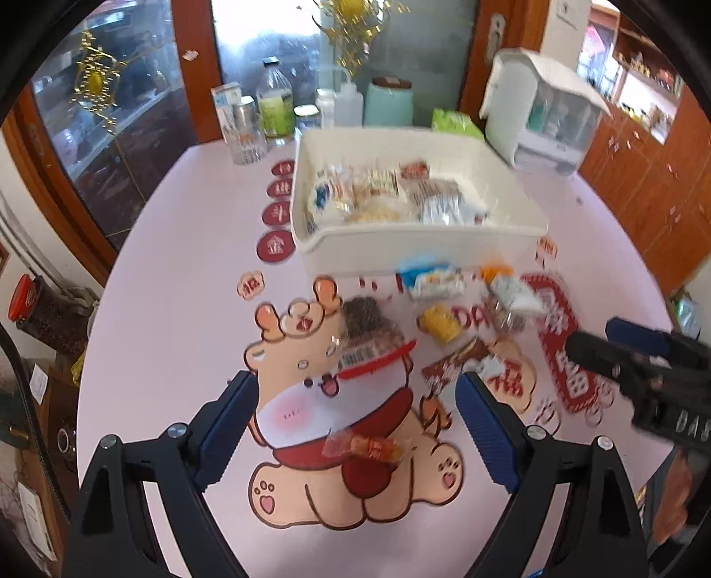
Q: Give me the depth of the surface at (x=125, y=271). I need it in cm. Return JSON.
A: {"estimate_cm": 32.7}
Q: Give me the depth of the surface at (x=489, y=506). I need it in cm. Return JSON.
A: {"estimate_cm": 19.1}
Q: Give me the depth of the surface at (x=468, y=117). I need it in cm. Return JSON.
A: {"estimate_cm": 49.5}
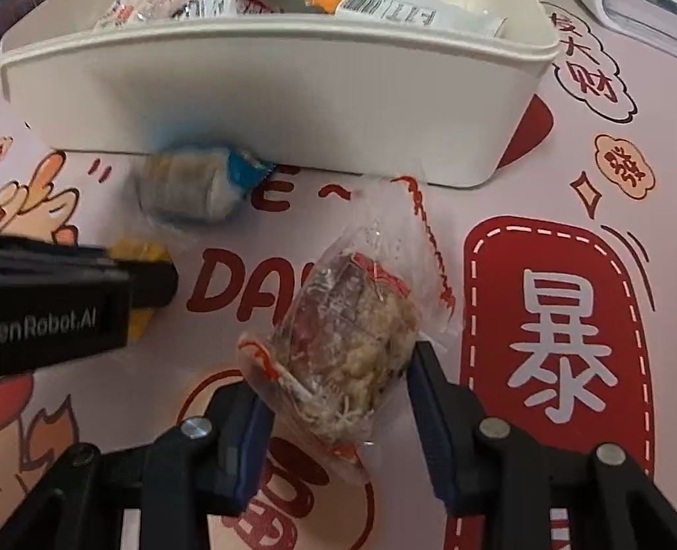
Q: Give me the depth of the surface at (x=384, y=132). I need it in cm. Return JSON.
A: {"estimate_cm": 16.4}
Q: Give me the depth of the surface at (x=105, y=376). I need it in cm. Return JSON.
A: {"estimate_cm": 14.8}
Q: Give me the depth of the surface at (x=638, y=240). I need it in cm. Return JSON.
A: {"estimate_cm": 17.6}
